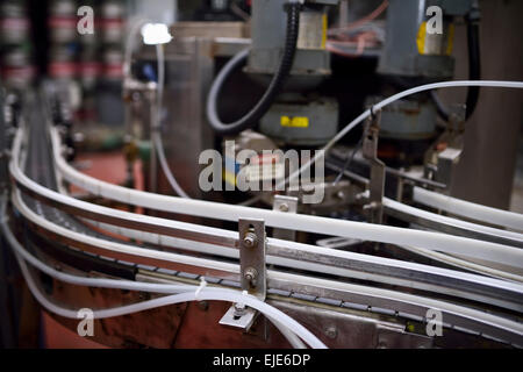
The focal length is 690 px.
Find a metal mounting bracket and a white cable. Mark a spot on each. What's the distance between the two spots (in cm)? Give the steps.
Metal mounting bracket: at (374, 170), depth ≈ 138.5 cm
White cable: at (172, 301), depth ≈ 124.1 cm
Difference in the image plane ≈ 45.4 cm
Depth difference = 138.5 - 124.1 = 14.4 cm
Total distance = √(difference in the image plane² + depth difference²) = √(45.4² + 14.4²) = 47.6 cm
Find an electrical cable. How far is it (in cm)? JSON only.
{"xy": [158, 124], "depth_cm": 220.9}
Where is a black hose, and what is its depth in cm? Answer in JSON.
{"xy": [471, 69], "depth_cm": 151.9}
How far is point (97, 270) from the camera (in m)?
1.36
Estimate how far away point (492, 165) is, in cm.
167.2
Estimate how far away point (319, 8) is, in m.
1.48
